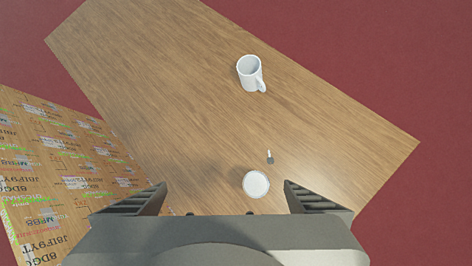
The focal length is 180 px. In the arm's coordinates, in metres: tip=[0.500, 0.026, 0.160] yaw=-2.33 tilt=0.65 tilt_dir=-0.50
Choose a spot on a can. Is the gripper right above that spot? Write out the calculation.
Can: pixel (256, 184)
Spot straight below the gripper: (251, 182)
Gap right in the image ≈ 0.009 m
Gap up in the image ≈ -0.002 m
Image right, in the arm's axes = (cos(yaw), sin(yaw)) = (cos(-2.33), sin(-2.33)) = (-0.688, -0.725)
Image up, in the arm's axes = (-sin(yaw), cos(yaw)) = (0.725, -0.688)
Move = gap right · image right + gap up · image up = 0.009 · (-0.688, -0.725) + (-0.002) · (0.725, -0.688) = (-0.008, -0.005) m
New position = tip + move = (0.500, 0.026) + (-0.008, -0.005) = (0.492, 0.021) m
Length of the move = √((-0.008)² + (-0.005)²) = 0.009 m
Lined up (within 0.02 m)? 0.009 < 0.02, so yes
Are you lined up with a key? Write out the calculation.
Key: pixel (270, 158)
Spot straight below the gripper: (251, 182)
Gap right in the image ≈ 0.038 m
Gap up in the image ≈ 0.063 m
Image right, in the arm's axes = (cos(yaw), sin(yaw)) = (cos(-2.33), sin(-2.33)) = (-0.688, -0.725)
Image up, in the arm's axes = (-sin(yaw), cos(yaw)) = (0.725, -0.688)
Move = gap right · image right + gap up · image up = 0.038 · (-0.688, -0.725) + 0.063 · (0.725, -0.688) = (0.020, -0.071) m
New position = tip + move = (0.500, 0.026) + (0.020, -0.071) = (0.520, -0.045) m
Length of the move = √(0.020² + (-0.071)²) = 0.074 m
Lined up (within 0.02 m)? 0.074 ≥ 0.02, so no
